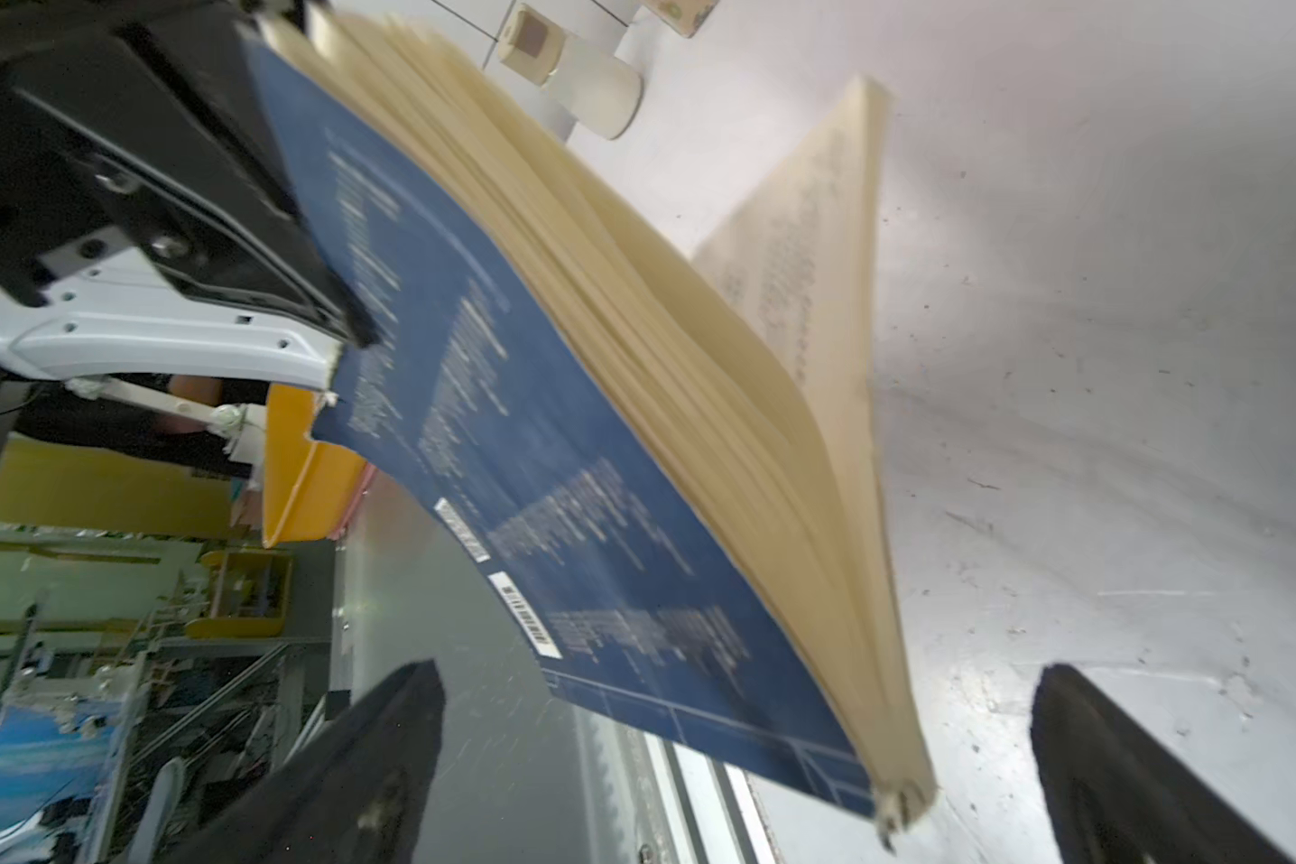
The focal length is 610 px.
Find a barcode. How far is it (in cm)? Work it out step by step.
Position in the image: (520, 608)
Endpoints: (497, 573), (552, 657)
Apparent size = √((552 − 497)² + (657 − 573)²) = 100 px
Real size ≈ 3.0 cm
Distance = focal length × real size / apparent size = 610 × 3.0 / 100 = 18.3 cm
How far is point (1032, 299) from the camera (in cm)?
24.0
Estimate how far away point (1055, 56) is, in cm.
26.0
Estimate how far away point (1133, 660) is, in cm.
18.8
